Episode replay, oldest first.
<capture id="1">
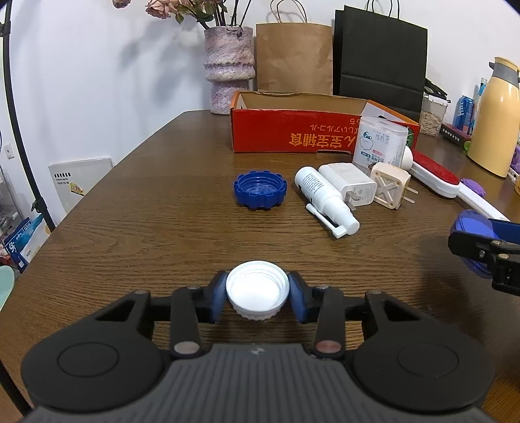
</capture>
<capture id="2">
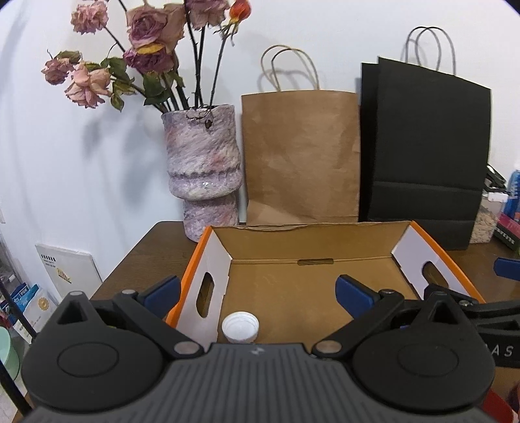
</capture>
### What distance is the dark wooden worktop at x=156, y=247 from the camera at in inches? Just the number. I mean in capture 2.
17.2

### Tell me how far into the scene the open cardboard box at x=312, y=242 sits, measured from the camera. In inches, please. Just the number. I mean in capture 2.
14.3

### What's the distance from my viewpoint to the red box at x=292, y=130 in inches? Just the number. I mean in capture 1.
13.6

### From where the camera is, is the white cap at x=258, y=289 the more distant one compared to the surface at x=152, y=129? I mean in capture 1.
No

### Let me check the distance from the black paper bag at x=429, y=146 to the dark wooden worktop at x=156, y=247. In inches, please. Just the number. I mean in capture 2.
20.5

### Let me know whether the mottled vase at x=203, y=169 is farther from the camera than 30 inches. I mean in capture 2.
No

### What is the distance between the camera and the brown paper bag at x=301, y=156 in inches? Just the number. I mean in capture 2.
15.5

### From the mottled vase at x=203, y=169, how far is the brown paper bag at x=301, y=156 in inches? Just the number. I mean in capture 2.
6.4

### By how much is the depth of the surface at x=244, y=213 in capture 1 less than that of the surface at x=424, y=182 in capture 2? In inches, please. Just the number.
3.7

